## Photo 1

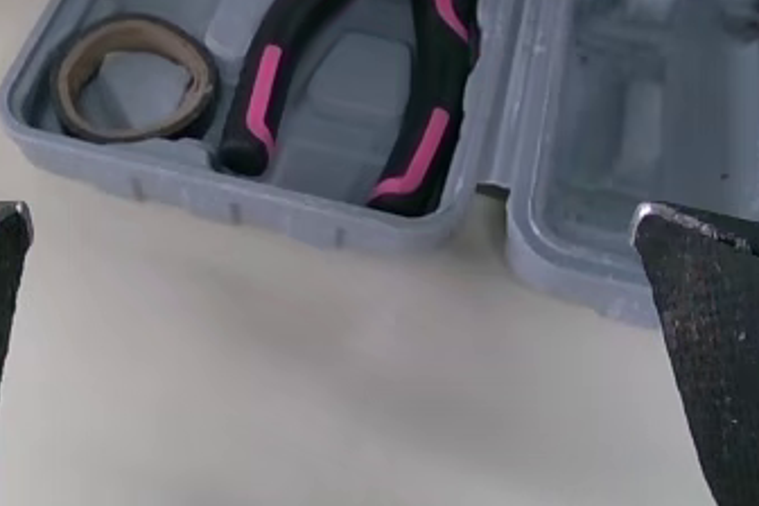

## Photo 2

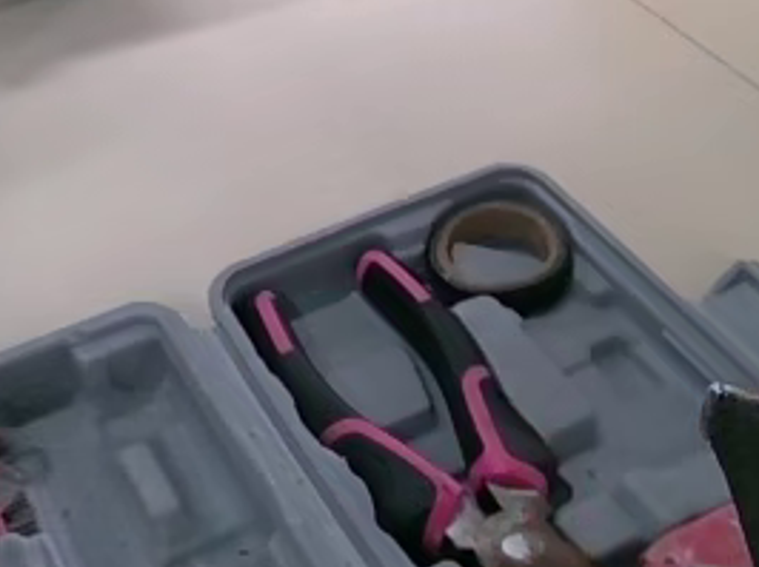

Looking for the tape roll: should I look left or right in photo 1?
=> left
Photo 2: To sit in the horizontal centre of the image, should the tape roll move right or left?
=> left
